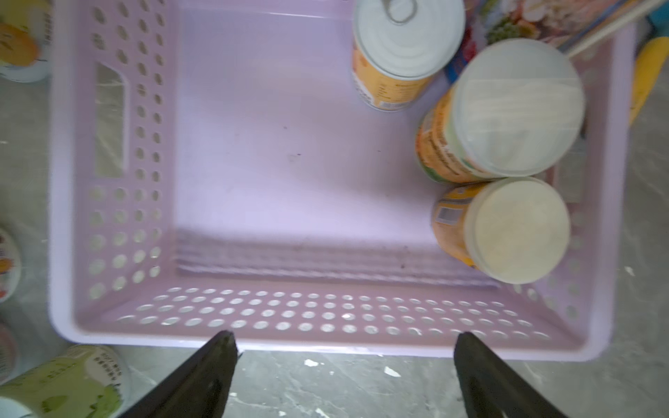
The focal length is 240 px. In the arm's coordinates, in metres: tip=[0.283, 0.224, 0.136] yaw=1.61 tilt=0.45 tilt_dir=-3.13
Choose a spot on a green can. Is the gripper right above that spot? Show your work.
Green can: at (80, 385)
Where the gripper would land: (339, 264)
Gap right in the picture ≈ -0.212 m
Gap up in the picture ≈ -0.086 m
Picture right, in the arm's axes = (cos(yaw), sin(yaw)) = (cos(1.61), sin(1.61)) = (-0.039, 0.999)
Picture up, in the arm's axes = (-sin(yaw), cos(yaw)) = (-0.999, -0.039)
Move = gap right × picture right + gap up × picture up = -0.212 × (-0.039, 0.999) + (-0.086) × (-0.999, -0.039) = (0.094, -0.208) m
Target = tip + move = (0.283, 0.224) + (0.094, -0.208) = (0.377, 0.016) m
Length of the move = √(0.094² + (-0.208)²) = 0.228 m
Lined up (within 0.02 m)? 0.228 ≥ 0.02, so no
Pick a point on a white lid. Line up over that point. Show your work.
White lid: at (409, 49)
Where the gripper would land: (339, 264)
Gap right in the picture ≈ 0.046 m
Gap up in the picture ≈ 0.151 m
Picture right, in the arm's axes = (cos(yaw), sin(yaw)) = (cos(1.61), sin(1.61)) = (-0.039, 0.999)
Picture up, in the arm's axes = (-sin(yaw), cos(yaw)) = (-0.999, -0.039)
Move = gap right × picture right + gap up × picture up = 0.046 × (-0.039, 0.999) + 0.151 × (-0.999, -0.039) = (-0.153, 0.040) m
Target = tip + move = (0.283, 0.224) + (-0.153, 0.040) = (0.130, 0.264) m
Length of the move = √((-0.153)² + 0.040²) = 0.158 m
Lined up already (within 0.02 m)? 0.158 ≥ 0.02, so no
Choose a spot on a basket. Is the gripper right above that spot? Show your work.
Basket: at (249, 222)
Where the gripper would land: (339, 264)
Gap right in the picture ≈ -0.085 m
Gap up in the picture ≈ 0.036 m
Picture right, in the arm's axes = (cos(yaw), sin(yaw)) = (cos(1.61), sin(1.61)) = (-0.039, 0.999)
Picture up, in the arm's axes = (-sin(yaw), cos(yaw)) = (-0.999, -0.039)
Move = gap right × picture right + gap up × picture up = -0.085 × (-0.039, 0.999) + 0.036 × (-0.999, -0.039) = (-0.033, -0.086) m
Target = tip + move = (0.283, 0.224) + (-0.033, -0.086) = (0.250, 0.138) m
Length of the move = √((-0.033)² + (-0.086)²) = 0.092 m
Lined up (within 0.02 m)? 0.092 ≥ 0.02, so no
